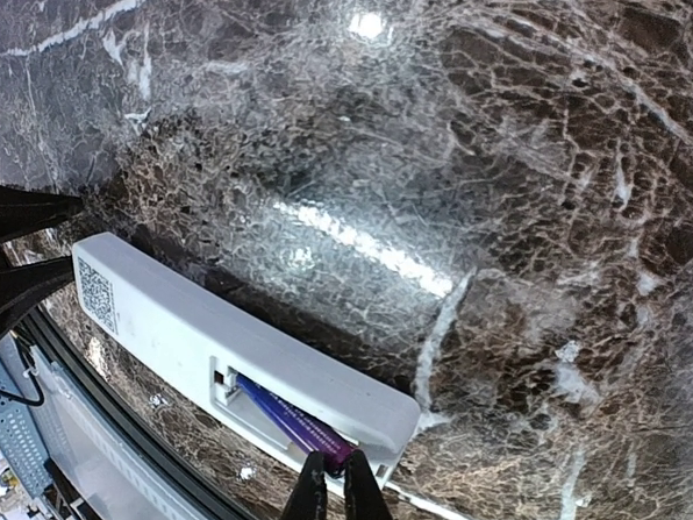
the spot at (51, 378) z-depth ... 11.4 inches.
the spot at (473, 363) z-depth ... 3.8 inches.
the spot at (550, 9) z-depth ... 2.5 inches.
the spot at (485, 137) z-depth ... 3.1 inches.
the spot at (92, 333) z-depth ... 8.1 inches.
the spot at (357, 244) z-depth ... 4.0 inches.
